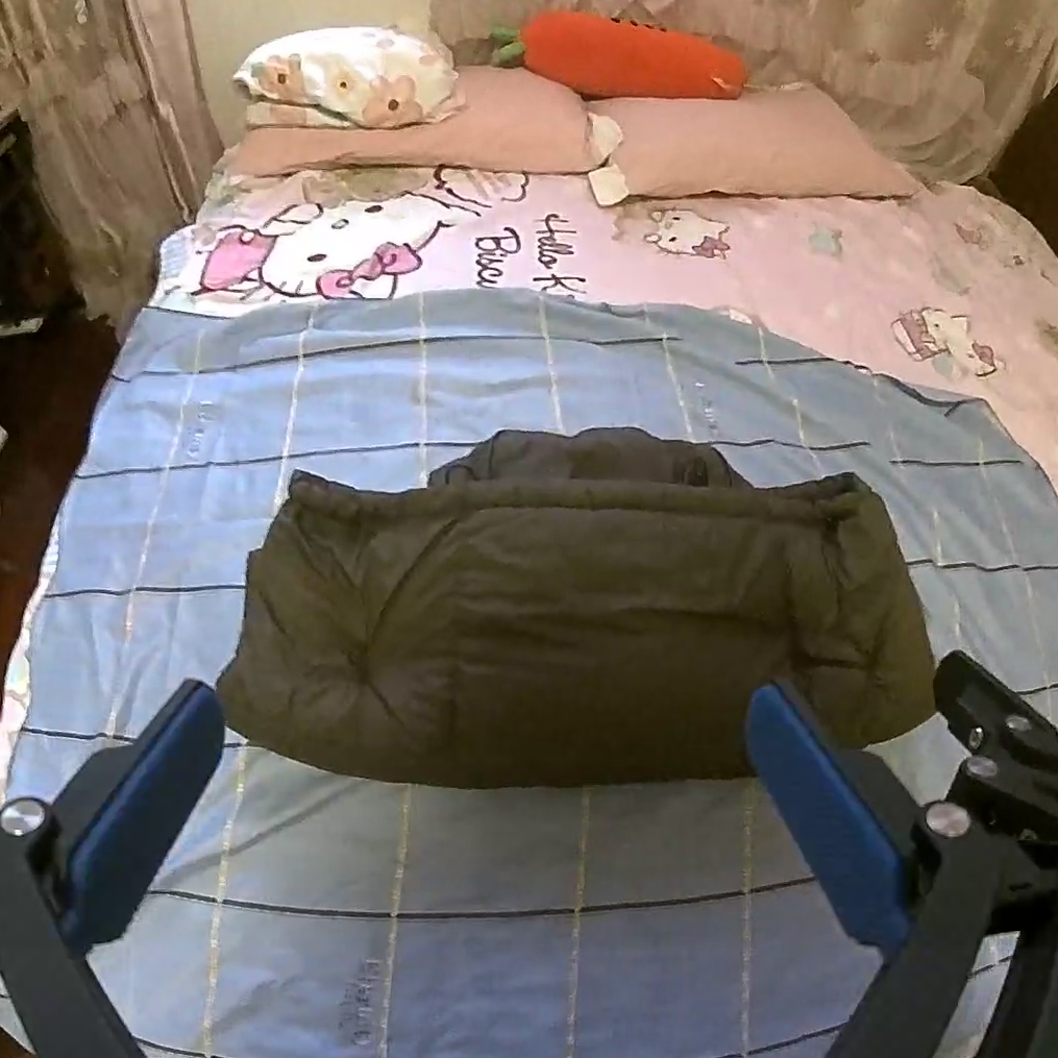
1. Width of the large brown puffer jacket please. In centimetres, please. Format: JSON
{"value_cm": 28.7}
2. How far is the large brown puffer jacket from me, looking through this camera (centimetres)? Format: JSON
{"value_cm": 45.8}
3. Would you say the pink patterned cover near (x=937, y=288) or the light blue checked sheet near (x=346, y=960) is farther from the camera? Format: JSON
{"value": "pink patterned cover"}
